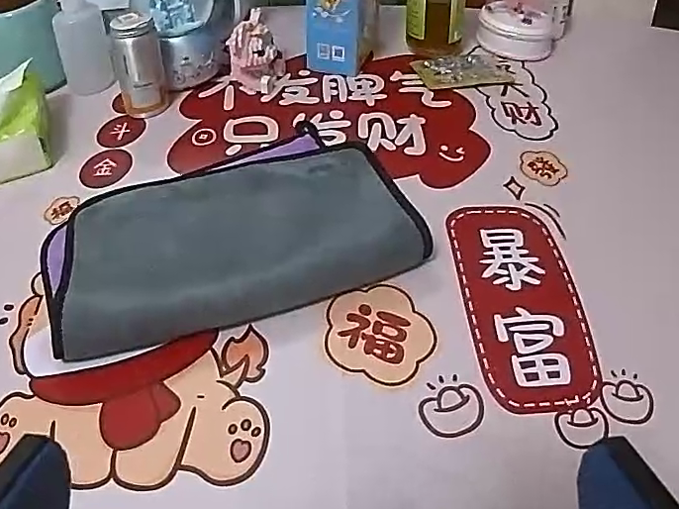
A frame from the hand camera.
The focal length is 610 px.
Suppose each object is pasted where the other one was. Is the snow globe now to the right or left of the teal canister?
Left.
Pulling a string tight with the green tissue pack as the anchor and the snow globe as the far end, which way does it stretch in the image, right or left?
Right.
